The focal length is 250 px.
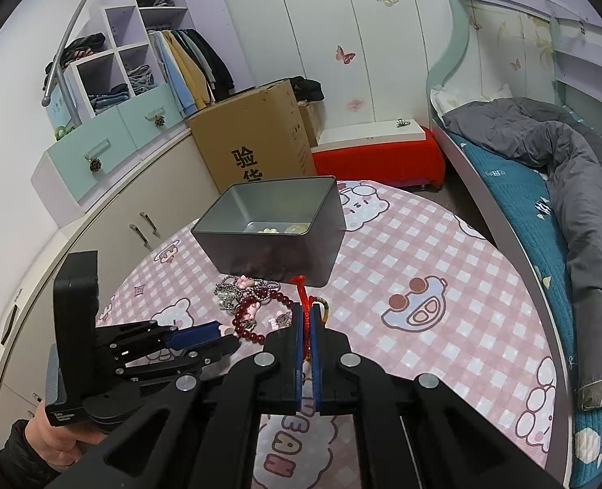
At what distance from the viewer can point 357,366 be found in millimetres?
75

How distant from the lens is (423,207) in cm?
27.7

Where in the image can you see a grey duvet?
(569, 179)

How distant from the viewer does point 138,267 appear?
37.2cm

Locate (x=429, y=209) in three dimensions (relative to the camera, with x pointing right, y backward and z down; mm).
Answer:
(154, -273, -43)

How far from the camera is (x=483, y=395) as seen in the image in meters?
0.12

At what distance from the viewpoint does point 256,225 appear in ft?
1.14

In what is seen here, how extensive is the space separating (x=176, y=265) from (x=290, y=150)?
0.84 metres

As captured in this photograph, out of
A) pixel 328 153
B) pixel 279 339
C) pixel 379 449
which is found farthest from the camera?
pixel 328 153

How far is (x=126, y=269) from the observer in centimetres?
71.8

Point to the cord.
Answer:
(300, 289)

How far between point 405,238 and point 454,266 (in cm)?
6.2

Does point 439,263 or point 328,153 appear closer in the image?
point 439,263

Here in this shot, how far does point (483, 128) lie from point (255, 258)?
1.26 m

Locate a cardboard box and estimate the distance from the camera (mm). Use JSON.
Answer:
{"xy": [255, 143], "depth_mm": 1030}

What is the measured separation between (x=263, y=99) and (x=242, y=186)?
76.4 cm

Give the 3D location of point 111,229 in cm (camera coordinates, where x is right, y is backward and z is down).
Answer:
(-64.0, -66.7, -5.3)

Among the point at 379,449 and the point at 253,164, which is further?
the point at 253,164

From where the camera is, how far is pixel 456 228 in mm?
242

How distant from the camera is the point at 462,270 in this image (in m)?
0.20
